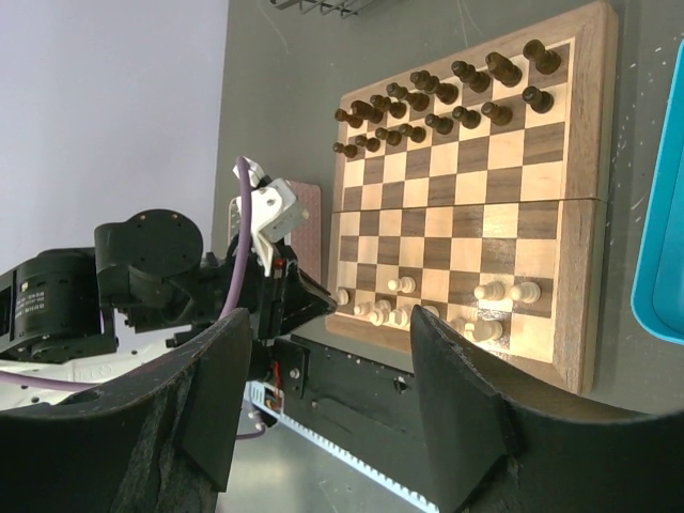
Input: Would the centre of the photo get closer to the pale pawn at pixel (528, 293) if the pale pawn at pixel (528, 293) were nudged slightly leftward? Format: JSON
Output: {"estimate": "yes"}
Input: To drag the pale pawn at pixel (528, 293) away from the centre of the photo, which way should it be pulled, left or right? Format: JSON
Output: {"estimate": "right"}
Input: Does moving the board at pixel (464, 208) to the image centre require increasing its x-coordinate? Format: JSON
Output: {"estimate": "no"}
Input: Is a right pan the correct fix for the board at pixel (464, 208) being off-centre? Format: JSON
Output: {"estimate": "yes"}
